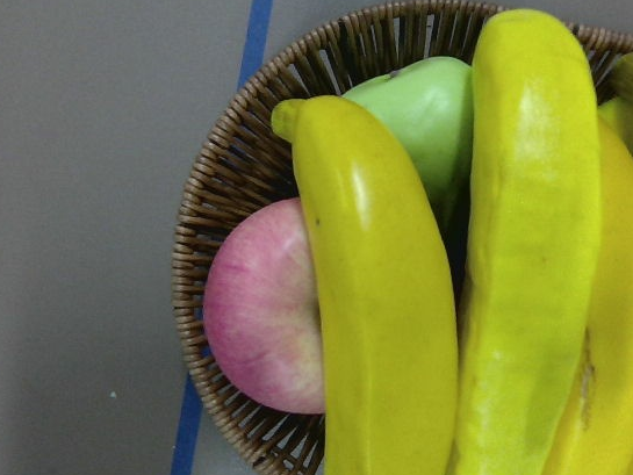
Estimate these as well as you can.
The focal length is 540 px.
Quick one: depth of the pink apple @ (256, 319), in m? I'd say 0.182 m.
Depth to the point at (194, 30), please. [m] Roughly 0.270 m from the viewpoint.
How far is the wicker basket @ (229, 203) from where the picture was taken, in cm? About 24.1 cm from the camera.
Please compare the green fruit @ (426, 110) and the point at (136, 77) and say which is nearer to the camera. Pretty sure it's the green fruit @ (426, 110).
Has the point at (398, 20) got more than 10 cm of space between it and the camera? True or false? True.
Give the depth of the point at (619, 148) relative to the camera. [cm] Around 16.6 cm.
